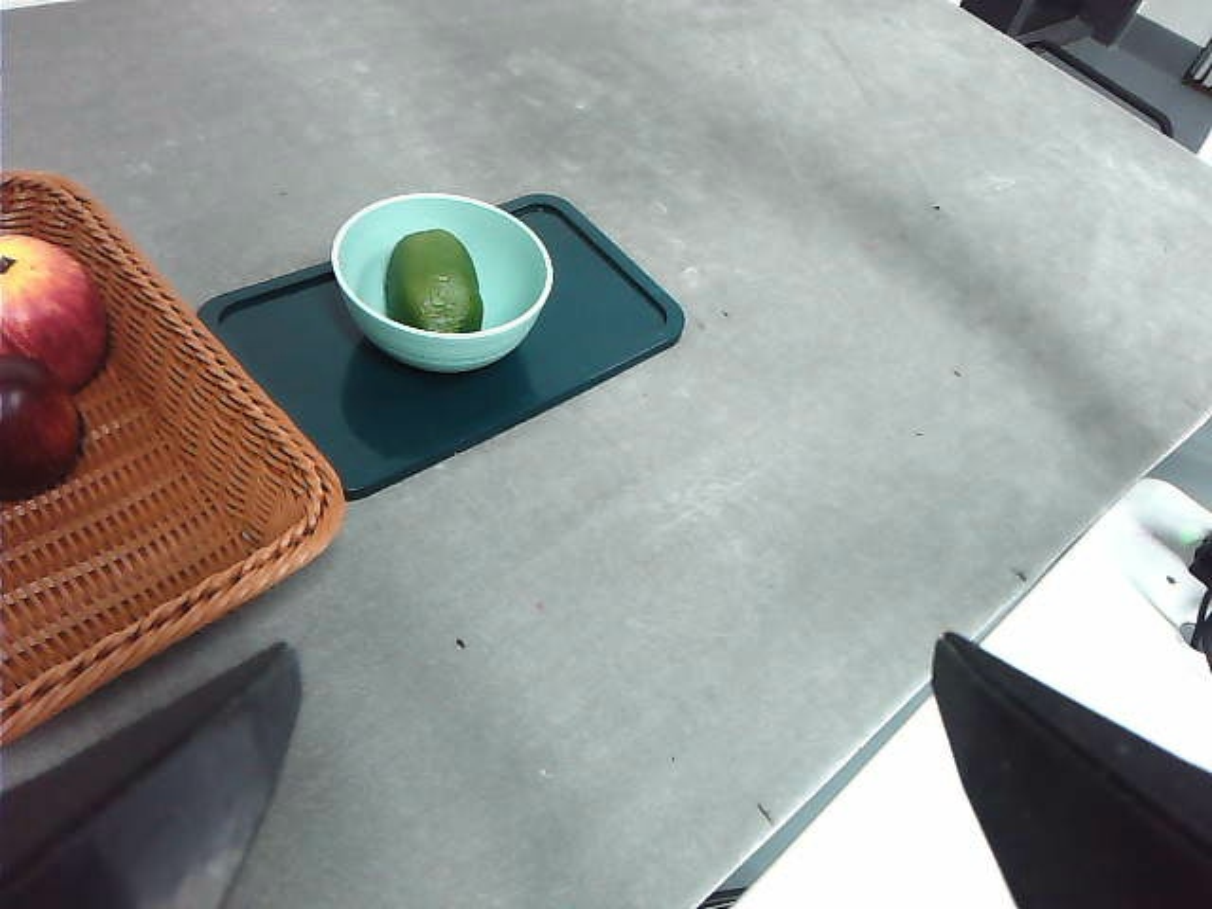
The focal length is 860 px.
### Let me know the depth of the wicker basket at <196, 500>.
Relative to the camera, the wicker basket at <196, 500> sits at a depth of 416 mm.

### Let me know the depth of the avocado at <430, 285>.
Relative to the camera, the avocado at <430, 285> sits at a depth of 480 mm.

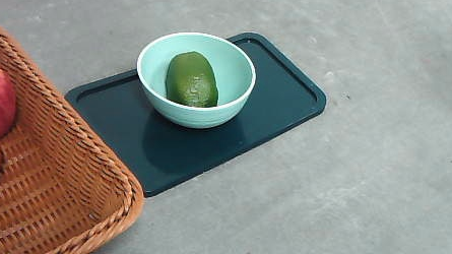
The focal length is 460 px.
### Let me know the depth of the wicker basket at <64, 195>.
Relative to the camera, the wicker basket at <64, 195> sits at a depth of 416 mm.

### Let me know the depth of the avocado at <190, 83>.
Relative to the camera, the avocado at <190, 83> sits at a depth of 476 mm.

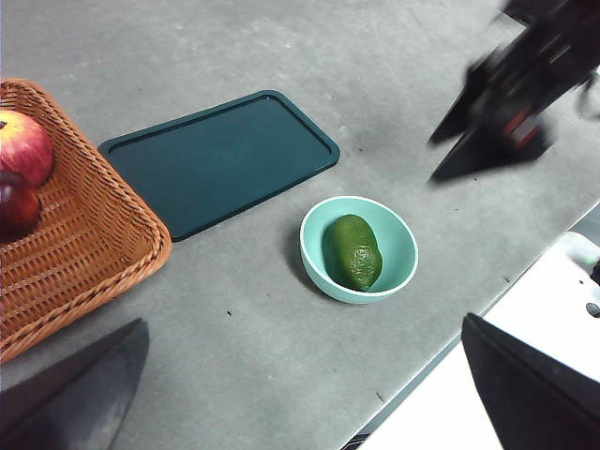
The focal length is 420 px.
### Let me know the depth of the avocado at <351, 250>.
Relative to the camera, the avocado at <351, 250> sits at a depth of 426 mm.

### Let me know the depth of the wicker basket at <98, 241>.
Relative to the camera, the wicker basket at <98, 241> sits at a depth of 415 mm.

